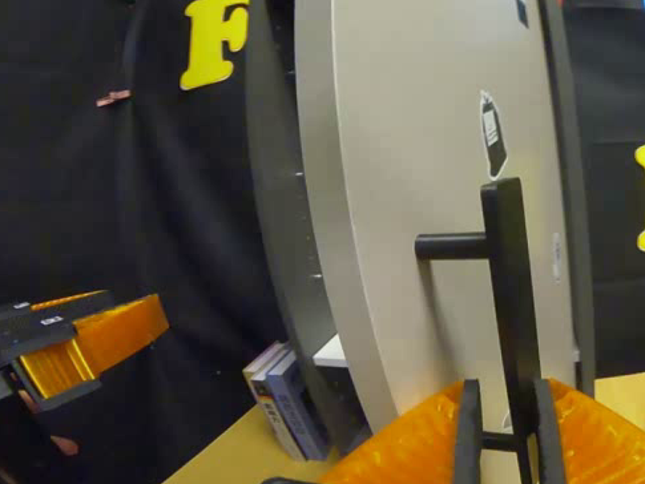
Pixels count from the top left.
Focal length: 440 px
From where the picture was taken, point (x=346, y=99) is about 4 inches away.
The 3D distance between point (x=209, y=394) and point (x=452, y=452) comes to 45 inches.
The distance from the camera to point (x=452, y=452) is 4 inches.
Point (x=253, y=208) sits 39 inches from the camera.
